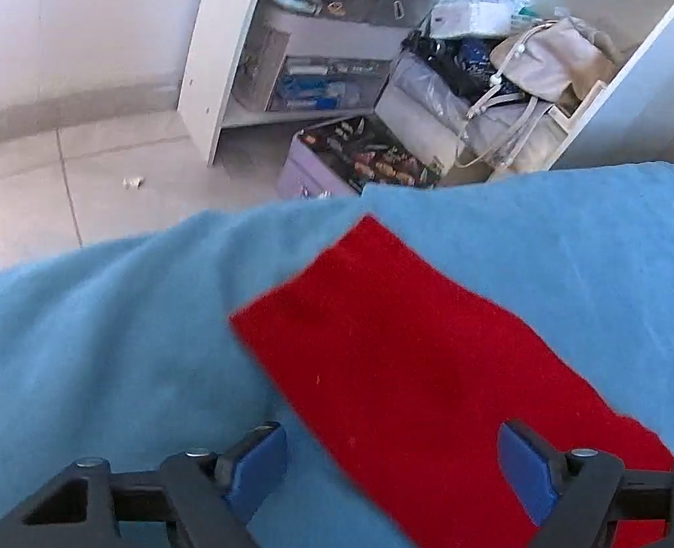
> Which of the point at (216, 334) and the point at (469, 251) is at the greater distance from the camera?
I'd go with the point at (469, 251).
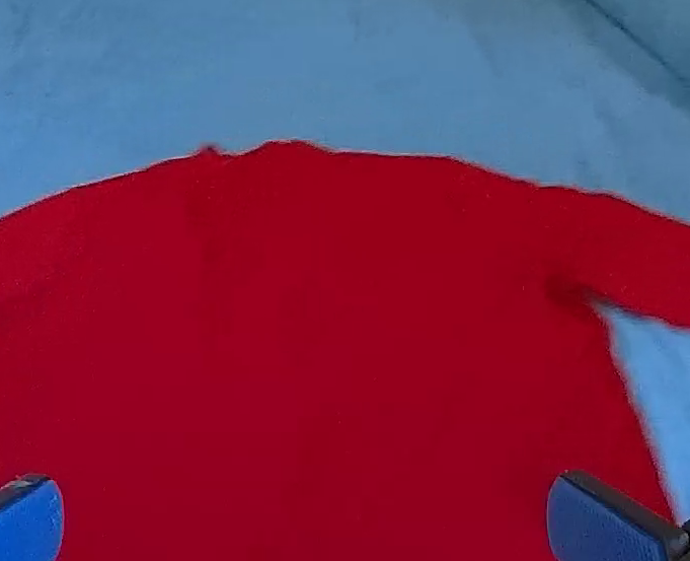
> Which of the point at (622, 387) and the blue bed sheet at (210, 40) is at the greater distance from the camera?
I'd go with the blue bed sheet at (210, 40).
